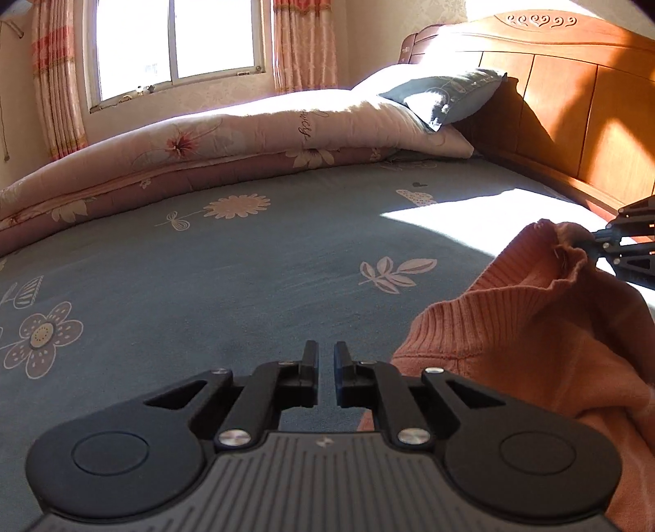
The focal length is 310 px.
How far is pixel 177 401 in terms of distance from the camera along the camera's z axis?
77 mm

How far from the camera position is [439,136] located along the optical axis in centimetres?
84.2

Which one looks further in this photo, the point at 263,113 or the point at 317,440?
the point at 263,113

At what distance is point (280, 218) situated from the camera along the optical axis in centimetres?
56.8

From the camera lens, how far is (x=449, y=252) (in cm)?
44.7

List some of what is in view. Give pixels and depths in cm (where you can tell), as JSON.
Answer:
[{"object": "wooden headboard", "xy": [573, 115]}, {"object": "blue pillow", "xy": [446, 96], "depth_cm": 78.4}, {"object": "blue flowered sheet", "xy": [205, 278], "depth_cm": 41.0}, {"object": "rolled pink quilt", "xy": [205, 143], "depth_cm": 67.9}]

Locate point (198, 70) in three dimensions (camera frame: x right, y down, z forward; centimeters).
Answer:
(-95.7, -156.4, 179.0)

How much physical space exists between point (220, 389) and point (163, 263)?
1.443 ft

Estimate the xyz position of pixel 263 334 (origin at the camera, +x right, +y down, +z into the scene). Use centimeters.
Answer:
(-6.6, 6.3, 32.5)

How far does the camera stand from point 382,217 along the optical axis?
55.2 centimetres

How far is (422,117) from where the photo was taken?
0.833 meters

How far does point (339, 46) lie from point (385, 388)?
2569 mm

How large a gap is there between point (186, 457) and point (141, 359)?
299 millimetres

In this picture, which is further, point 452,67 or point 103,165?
point 452,67

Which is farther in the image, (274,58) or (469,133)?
(274,58)

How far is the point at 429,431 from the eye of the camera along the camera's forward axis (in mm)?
61

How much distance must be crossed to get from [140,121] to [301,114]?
69.64 inches

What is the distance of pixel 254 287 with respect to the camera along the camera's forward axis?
395 millimetres
